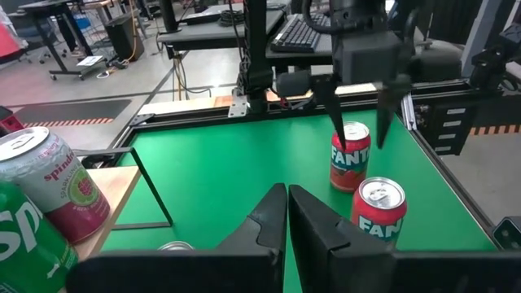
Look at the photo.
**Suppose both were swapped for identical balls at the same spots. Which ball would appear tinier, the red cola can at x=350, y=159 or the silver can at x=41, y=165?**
the red cola can

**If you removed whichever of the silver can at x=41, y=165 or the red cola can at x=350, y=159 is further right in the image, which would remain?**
the silver can

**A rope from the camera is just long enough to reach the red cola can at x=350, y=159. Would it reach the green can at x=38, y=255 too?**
yes

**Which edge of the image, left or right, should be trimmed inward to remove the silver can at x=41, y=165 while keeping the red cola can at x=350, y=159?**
left

